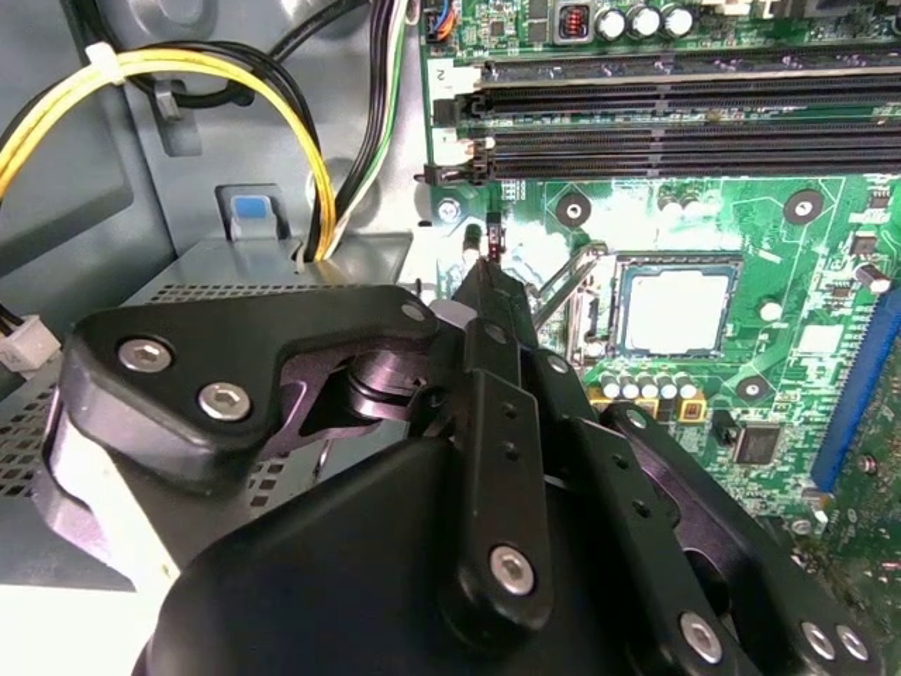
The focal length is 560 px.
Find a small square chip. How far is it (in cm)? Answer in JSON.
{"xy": [758, 440], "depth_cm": 23.3}
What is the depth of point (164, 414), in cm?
6.6
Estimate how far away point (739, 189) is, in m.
0.18
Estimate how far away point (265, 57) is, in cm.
13.8
